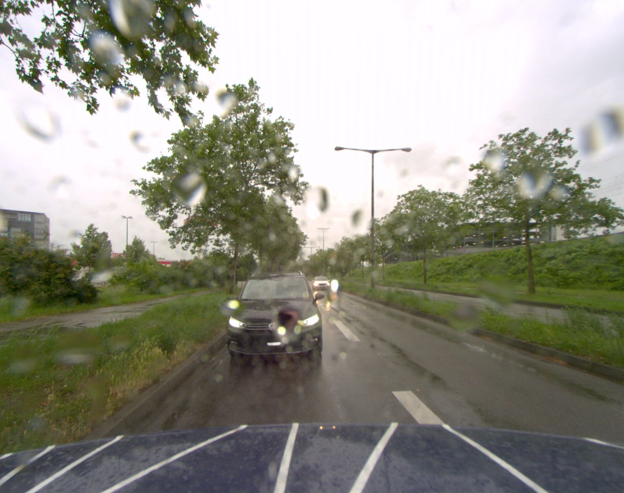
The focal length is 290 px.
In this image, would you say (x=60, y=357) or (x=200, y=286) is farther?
(x=200, y=286)

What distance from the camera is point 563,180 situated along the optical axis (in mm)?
18049

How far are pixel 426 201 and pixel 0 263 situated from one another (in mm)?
32411

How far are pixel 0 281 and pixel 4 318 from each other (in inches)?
107

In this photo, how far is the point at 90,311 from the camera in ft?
42.2

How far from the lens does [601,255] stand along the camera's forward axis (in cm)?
2907

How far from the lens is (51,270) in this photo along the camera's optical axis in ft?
41.5

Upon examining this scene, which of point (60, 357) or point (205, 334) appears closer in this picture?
point (60, 357)

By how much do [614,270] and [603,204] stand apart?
13920 millimetres

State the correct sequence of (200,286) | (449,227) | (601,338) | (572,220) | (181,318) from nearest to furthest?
(601,338), (181,318), (572,220), (200,286), (449,227)

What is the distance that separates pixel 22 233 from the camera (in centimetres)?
1314

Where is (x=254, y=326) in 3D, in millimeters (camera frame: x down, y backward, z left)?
(1379, -4870, 1006)

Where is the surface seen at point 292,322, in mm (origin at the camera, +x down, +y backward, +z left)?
(1342, -5043, 360)

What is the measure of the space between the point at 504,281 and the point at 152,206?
3863 cm

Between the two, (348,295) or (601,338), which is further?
(348,295)

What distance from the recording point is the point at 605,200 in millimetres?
17916

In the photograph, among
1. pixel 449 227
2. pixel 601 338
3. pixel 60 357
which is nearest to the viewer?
pixel 60 357

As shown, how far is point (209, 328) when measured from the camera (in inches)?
296

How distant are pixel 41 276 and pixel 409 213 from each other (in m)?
30.5

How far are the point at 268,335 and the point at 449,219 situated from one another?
32.8m

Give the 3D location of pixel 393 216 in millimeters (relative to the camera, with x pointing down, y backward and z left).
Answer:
(-2993, -31625, -8437)

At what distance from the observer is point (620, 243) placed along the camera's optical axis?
30278mm

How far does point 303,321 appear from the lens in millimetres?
5117
